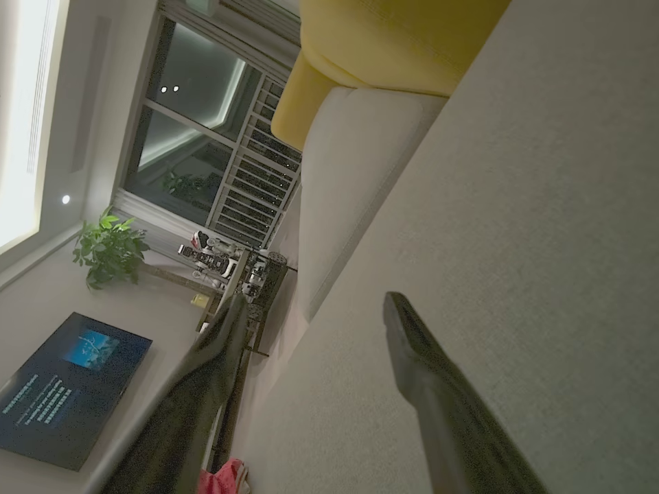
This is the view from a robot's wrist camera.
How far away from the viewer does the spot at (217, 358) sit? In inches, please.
I'd estimate 3.2 in.
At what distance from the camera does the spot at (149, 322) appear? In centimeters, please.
289.5 cm from the camera.
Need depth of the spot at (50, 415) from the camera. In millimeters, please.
Maybe 1952 mm.
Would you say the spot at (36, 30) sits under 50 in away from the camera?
No.
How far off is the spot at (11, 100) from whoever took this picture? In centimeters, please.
215.3 cm from the camera.
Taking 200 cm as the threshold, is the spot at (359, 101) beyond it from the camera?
No.
